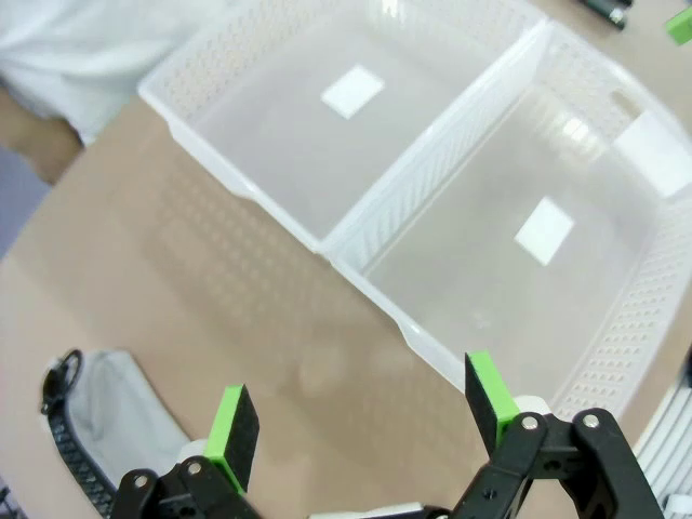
### What's the camera's distance to the pouch near <114, 416>? A rough figure will do.
About 256 mm from the camera.

### So how far away from us is the point at <673, 245> in this picture? A rough figure will do.
It's about 253 mm away.

### What's the camera's distance to the point at <175, 355>? A rough figure will do.
Somewhere near 293 mm.

### Could you estimate how far the point at <310, 212> is from the camera? A rough figure will do.
I'd estimate 311 mm.

### Which has the larger distance to the camera, the point at <143, 389> or the point at <564, 461>?
The point at <143, 389> is further away.

### Could you estimate how far the point at <56, 355> is from the camera? A rough figure will do.
About 295 mm from the camera.

